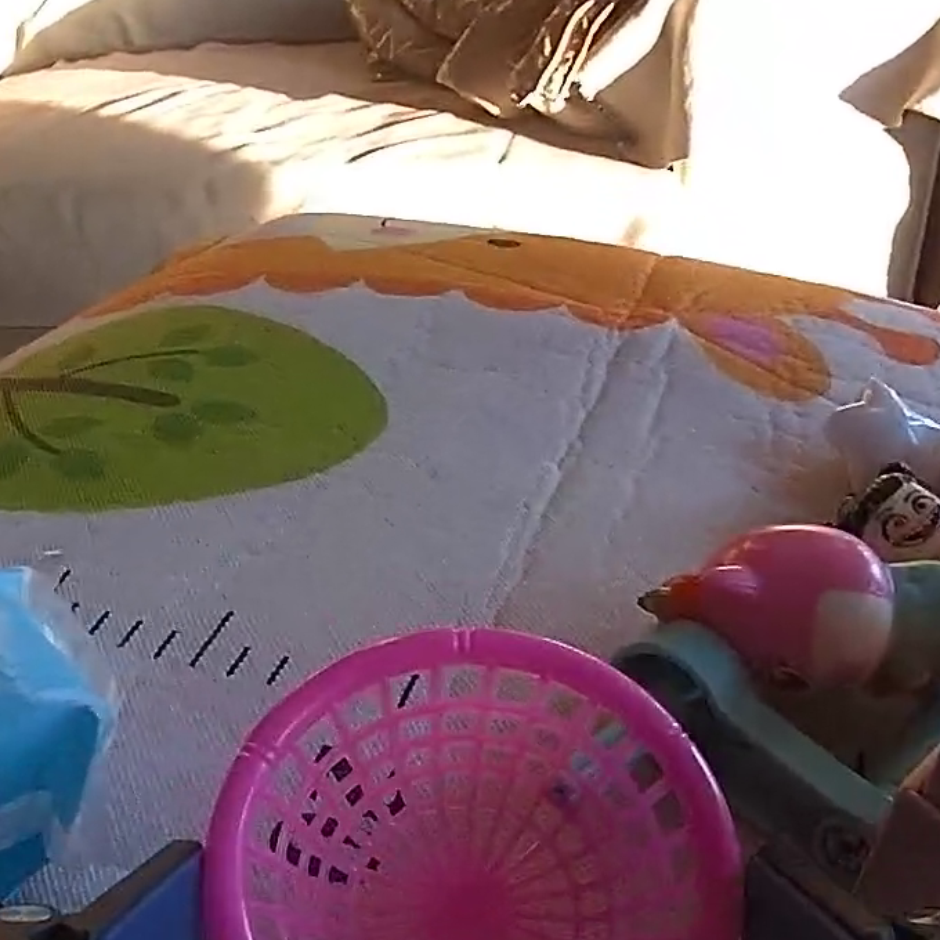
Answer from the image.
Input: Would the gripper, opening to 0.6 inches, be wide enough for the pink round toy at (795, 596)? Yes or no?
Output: no
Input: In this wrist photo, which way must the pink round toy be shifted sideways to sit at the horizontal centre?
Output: left
